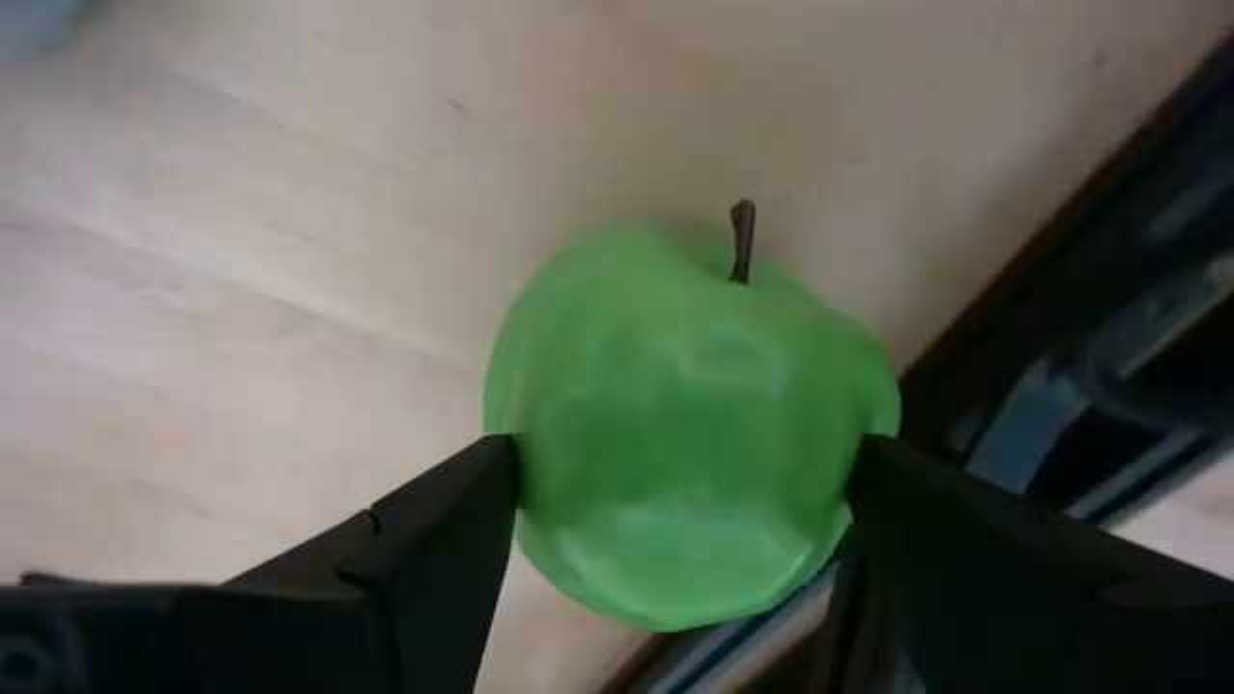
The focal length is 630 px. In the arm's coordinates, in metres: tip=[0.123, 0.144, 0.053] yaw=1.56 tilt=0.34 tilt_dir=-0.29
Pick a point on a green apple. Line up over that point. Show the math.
Green apple: pixel (687, 453)
Going straight down, the gripper lands at: (680, 454)
Gap right in the image ~ 0.001 m
Gap up in the image ~ 0.017 m
Image right, in the arm's axes = (cos(yaw), sin(yaw)) = (cos(1.56), sin(1.56)) = (0.011, 1.000)
Image up, in the arm's axes = (-sin(yaw), cos(yaw)) = (-1.000, 0.011)
Move = gap right * image right + gap up * image up = 0.001 * (0.011, 1.000) + 0.017 * (-1.000, 0.011) = (-0.017, 0.001) m
New position = tip + move = (0.123, 0.144) + (-0.017, 0.001) = (0.106, 0.145) m
Distance to move = sqrt((-0.017)**2 + 0.001**2) = 0.017 m
Lined up before moving (within 0.02 m)? 0.017 < 0.02, so yes
